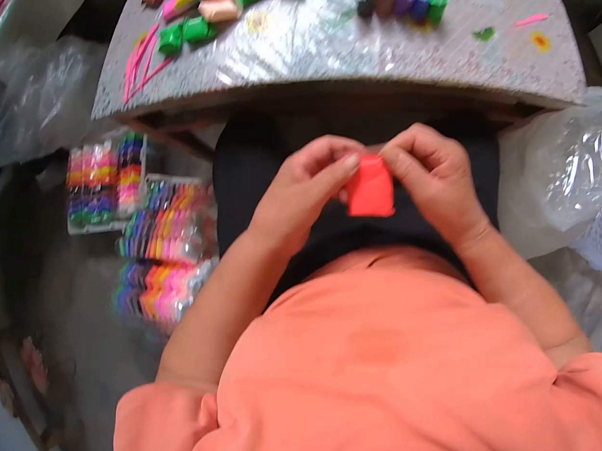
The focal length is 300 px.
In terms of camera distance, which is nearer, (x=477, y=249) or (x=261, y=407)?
(x=261, y=407)

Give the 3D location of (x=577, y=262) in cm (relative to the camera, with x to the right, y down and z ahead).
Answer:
(123.3, 19.0, 91.0)

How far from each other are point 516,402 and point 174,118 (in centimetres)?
73.0

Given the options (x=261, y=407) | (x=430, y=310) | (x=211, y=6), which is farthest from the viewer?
(x=211, y=6)

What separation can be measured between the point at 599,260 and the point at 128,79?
1795 mm

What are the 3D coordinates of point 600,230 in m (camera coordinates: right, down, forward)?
(1.406, 0.042, 0.882)

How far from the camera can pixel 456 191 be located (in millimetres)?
237

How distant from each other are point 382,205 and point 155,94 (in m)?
0.405

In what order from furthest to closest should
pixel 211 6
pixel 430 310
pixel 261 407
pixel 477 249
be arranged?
1. pixel 211 6
2. pixel 477 249
3. pixel 430 310
4. pixel 261 407

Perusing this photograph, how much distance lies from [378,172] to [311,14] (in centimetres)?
29.9

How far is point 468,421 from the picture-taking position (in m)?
0.124

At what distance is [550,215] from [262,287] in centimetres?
64.2

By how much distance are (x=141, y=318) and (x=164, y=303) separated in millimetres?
121

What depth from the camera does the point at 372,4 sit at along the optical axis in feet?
1.161

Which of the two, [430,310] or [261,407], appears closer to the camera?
[261,407]

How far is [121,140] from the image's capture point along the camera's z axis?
0.945 m

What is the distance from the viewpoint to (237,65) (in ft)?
1.283

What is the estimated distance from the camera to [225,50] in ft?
1.292

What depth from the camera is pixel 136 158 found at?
2.995ft

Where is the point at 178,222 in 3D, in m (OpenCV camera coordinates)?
(-0.334, -0.005, 0.754)

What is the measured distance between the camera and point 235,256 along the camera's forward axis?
0.276 meters

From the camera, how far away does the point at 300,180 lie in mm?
274
